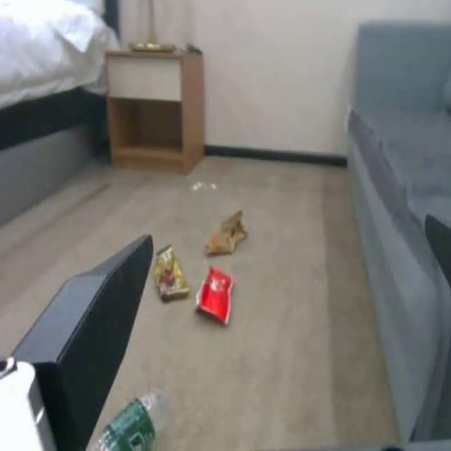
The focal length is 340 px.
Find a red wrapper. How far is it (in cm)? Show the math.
Pixel: (213, 298)
Edges: (200, 286), (230, 301)
Span in the image = √((230 − 200)² + (301 − 286)²) = 34 px
Actual span ≈ 8.1 cm
Distance = focal length × actual span / span in the image = 340 × 8.1 / 34 = 81.0 cm
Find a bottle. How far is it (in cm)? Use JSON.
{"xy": [134, 429], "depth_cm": 51.6}
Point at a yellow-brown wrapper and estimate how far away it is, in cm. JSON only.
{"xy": [166, 271], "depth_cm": 97.2}
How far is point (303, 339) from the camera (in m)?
0.786
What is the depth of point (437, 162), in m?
0.730
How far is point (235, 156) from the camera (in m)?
2.022
